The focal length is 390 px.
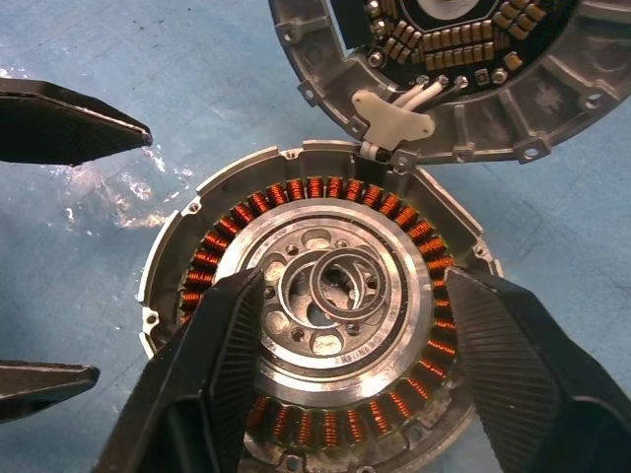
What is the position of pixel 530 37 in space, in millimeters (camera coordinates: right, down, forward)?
(52, -47, 90)

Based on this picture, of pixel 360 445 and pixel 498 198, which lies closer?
pixel 360 445

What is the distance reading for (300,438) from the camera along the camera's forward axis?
0.324 feet

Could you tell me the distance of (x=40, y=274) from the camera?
0.143 m

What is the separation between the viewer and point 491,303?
0.261ft

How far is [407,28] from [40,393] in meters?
0.128

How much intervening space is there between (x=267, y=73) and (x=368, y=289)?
0.425ft

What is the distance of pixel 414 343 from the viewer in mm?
105

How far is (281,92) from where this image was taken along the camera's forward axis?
0.610ft

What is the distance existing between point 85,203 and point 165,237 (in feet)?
0.229

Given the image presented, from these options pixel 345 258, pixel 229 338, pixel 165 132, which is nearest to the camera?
pixel 229 338

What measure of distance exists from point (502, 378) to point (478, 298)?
0.062 feet

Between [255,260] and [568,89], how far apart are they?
0.090 meters

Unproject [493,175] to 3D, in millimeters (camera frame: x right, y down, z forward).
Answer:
(76, -25, 163)

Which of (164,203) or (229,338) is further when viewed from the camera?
(164,203)

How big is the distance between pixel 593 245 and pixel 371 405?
111 millimetres

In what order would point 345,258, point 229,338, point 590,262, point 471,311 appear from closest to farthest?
point 229,338 < point 471,311 < point 345,258 < point 590,262

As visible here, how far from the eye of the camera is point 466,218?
11.2 centimetres

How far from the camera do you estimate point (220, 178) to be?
0.388 feet

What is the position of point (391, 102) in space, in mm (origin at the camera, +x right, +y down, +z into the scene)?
(23, -38, 112)

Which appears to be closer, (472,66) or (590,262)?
(472,66)

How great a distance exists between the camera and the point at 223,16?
21.1 centimetres

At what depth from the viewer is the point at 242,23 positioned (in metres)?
0.209
